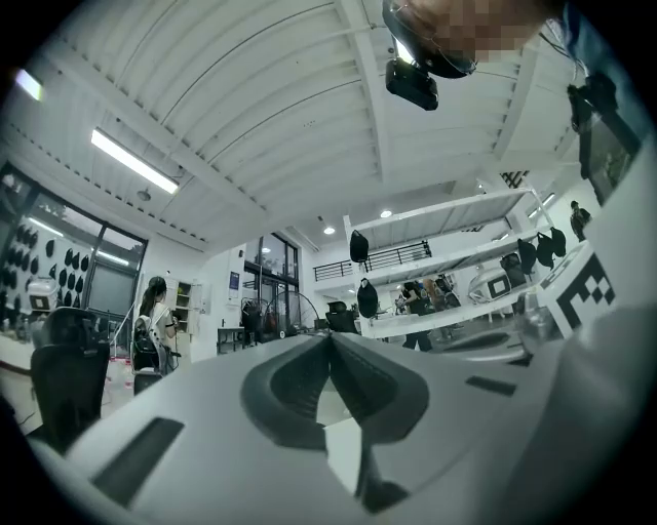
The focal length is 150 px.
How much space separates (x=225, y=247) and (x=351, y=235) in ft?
9.328

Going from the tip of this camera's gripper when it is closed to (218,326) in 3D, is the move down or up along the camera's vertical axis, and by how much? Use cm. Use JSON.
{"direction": "down", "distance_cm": 139.1}

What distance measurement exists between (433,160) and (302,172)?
5.947 feet

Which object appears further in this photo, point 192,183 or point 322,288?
point 322,288

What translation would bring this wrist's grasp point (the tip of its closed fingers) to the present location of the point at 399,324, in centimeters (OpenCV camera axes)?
(53.0, 43.6, 95.1)

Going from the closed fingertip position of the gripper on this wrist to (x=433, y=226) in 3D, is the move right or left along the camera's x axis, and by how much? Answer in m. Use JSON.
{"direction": "right", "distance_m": 1.056}

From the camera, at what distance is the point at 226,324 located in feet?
9.853

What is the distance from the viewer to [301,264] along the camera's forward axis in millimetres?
7301

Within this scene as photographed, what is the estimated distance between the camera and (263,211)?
2.357 m

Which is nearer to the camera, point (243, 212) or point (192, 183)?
point (192, 183)

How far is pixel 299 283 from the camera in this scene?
703.3 cm

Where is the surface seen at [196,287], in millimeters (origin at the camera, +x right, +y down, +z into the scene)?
(-2351, 492, 2246)

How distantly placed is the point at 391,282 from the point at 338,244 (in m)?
6.493

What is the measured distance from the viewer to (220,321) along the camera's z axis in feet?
9.435

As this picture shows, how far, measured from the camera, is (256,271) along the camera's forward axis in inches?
189.93

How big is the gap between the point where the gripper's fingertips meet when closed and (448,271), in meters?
1.791

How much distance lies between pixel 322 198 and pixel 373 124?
45.85 inches

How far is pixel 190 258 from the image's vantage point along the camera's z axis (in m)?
2.605

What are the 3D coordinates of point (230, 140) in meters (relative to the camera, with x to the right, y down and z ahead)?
(-1.038, -1.265, 1.230)

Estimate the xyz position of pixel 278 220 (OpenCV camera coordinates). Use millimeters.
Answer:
(-785, -619, 2332)

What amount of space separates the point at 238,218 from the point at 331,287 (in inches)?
213.71

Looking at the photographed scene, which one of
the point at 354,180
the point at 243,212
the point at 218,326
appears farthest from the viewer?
the point at 218,326

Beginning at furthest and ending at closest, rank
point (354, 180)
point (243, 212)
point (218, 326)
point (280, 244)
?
point (280, 244) > point (218, 326) > point (243, 212) > point (354, 180)

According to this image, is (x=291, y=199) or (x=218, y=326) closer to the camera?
(x=291, y=199)

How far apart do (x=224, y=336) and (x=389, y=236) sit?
3749mm

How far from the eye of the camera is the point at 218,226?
254.9 centimetres

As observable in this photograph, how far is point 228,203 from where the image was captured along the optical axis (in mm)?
2086
